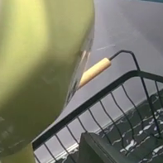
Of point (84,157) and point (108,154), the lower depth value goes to point (108,154).
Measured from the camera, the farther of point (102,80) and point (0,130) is point (102,80).
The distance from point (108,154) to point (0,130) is 50 millimeters.
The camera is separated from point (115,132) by 809 millimeters.
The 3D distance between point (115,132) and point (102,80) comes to 140 millimeters.
